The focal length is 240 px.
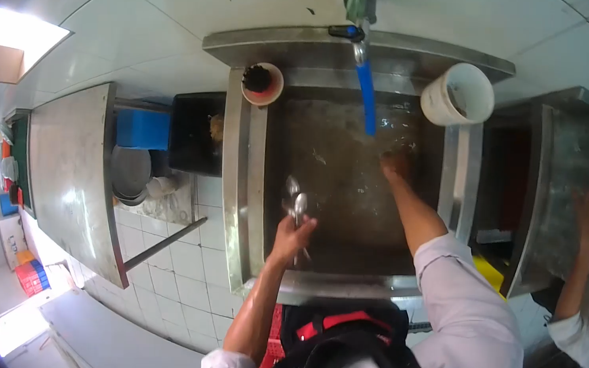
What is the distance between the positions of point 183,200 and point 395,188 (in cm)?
118.3

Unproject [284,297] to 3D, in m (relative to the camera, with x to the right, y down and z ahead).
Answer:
(-0.031, 0.284, 0.566)

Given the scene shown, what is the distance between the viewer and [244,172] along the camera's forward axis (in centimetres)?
53.9

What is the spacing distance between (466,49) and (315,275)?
0.589m

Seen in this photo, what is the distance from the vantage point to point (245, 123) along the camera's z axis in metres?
0.519

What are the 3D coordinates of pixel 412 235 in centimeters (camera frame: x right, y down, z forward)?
(23.6, 10.9, 44.5)

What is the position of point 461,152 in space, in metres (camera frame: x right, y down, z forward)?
(0.373, -0.066, 0.451)

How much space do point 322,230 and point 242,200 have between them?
1.036 feet

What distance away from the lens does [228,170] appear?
0.532 metres

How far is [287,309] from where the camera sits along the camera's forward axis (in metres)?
0.572

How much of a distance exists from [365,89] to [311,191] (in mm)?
471

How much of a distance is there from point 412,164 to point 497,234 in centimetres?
55.0

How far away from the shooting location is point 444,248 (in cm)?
33.4

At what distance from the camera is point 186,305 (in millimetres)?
1618

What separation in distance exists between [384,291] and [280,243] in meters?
0.294

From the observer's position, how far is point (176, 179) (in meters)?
1.220

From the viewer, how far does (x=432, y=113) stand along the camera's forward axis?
41.7cm

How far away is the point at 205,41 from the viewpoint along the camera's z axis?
368 millimetres
